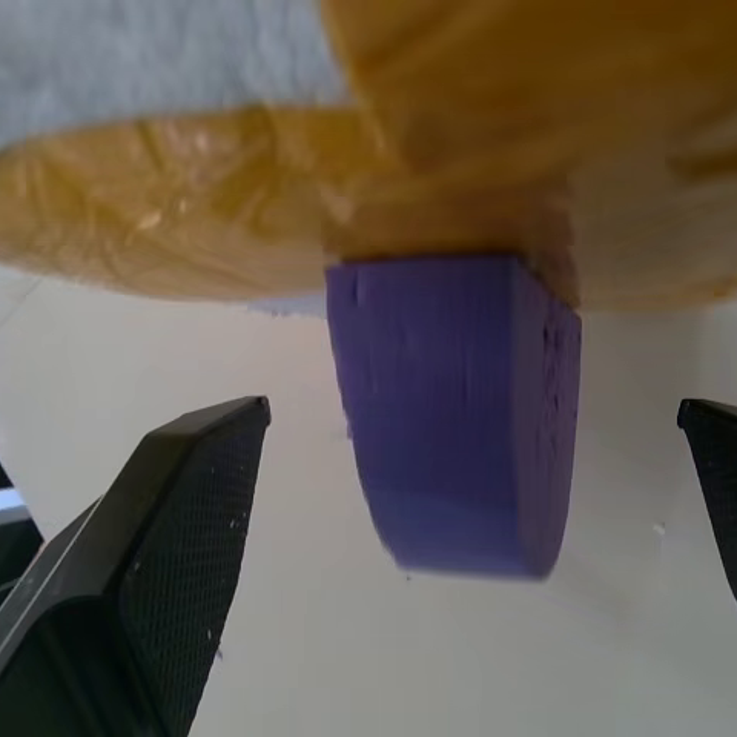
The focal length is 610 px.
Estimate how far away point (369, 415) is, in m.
0.07
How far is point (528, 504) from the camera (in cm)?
7.9
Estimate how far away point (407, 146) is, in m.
0.04
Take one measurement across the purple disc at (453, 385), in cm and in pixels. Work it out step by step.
Actual size ≈ 4.1 cm
Edges: (453, 255), (453, 573)
Size in pixels = 573 − 255 = 318 px
